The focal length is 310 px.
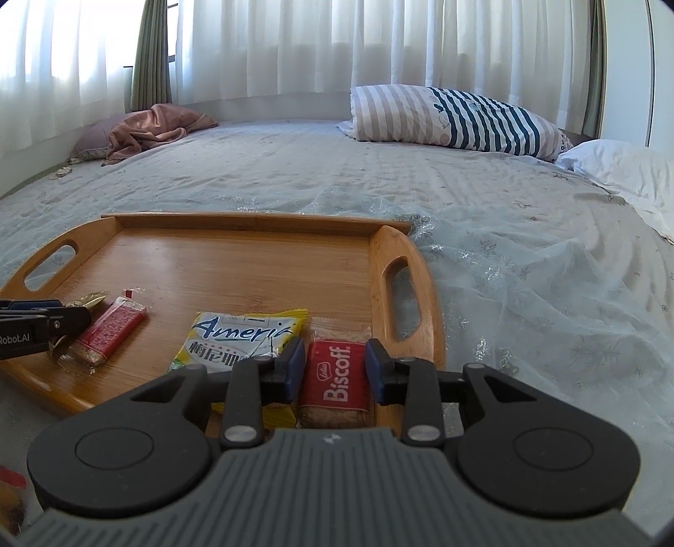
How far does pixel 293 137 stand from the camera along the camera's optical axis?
95.1cm

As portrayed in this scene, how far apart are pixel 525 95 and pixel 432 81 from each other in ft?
1.609

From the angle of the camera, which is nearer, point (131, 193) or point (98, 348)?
point (98, 348)

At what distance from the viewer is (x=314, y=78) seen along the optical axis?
1.305 m

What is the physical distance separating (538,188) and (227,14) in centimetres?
157.7

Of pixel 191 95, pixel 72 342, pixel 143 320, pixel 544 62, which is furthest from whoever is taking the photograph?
pixel 191 95

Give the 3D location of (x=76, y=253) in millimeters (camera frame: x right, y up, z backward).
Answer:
(-283, 16, -259)

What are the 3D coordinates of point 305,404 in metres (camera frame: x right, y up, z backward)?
(-0.014, -0.067, -0.144)

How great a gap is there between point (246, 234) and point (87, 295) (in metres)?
0.171

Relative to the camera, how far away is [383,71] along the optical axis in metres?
1.250

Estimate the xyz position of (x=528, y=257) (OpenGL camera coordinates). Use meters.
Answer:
(0.176, 0.009, -0.246)

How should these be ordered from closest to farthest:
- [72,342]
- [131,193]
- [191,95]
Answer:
[72,342]
[131,193]
[191,95]

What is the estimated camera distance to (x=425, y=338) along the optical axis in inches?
6.29

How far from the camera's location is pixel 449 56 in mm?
1158

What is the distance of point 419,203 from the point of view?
0.442 meters

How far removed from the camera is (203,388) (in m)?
0.078

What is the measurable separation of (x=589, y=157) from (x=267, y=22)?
4.945 ft

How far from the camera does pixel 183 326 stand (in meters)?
0.197

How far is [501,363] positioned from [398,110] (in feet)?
3.120

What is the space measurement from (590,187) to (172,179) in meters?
1.089

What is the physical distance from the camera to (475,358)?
0.158m

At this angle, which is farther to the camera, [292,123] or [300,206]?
[292,123]
